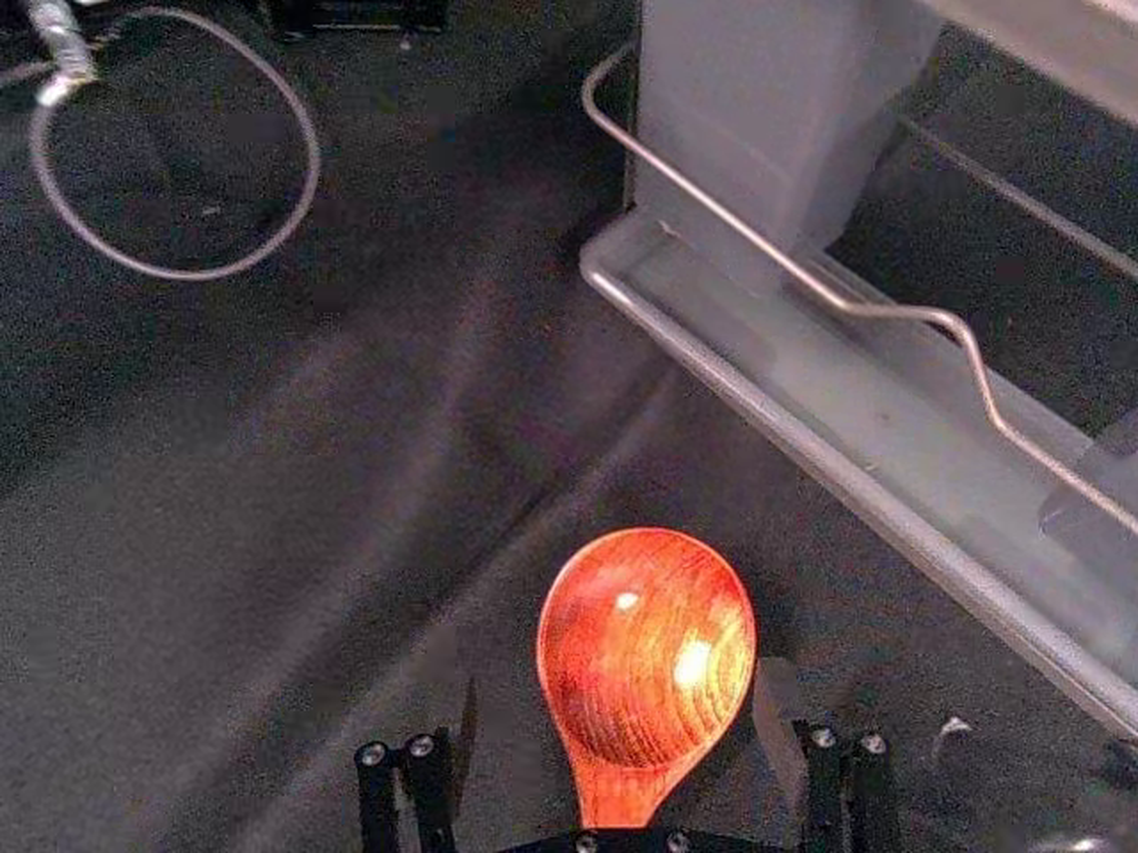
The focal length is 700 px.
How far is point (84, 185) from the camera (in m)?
0.293
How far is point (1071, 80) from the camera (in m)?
0.103
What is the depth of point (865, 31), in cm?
13.5
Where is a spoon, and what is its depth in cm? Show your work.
Position in the image: (646, 631)
Opposite edges: (613, 534), (684, 775)
Apparent size = sqrt((684 - 613)^2 + (775 - 534)^2) = 251 px
Physical size ≈ 6.7 cm
Depth = focal length * physical size / apparent size = 700 * 6.7 / 251 = 18.7 cm
